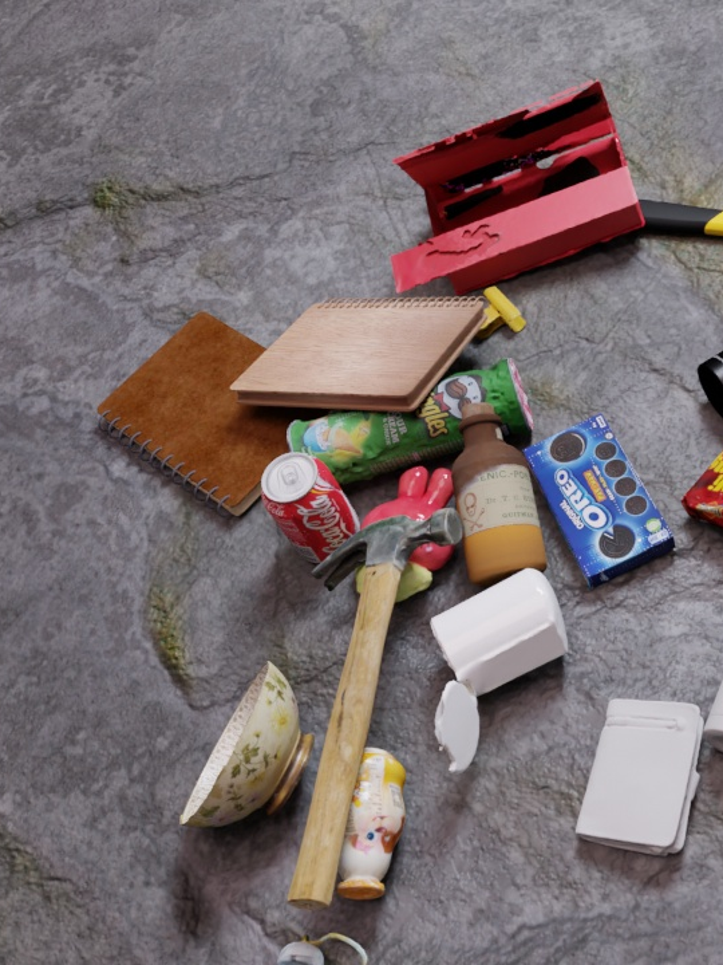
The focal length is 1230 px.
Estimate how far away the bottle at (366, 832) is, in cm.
95.0
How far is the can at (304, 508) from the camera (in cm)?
109.8
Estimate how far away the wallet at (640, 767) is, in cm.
94.0
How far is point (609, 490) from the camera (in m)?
1.067
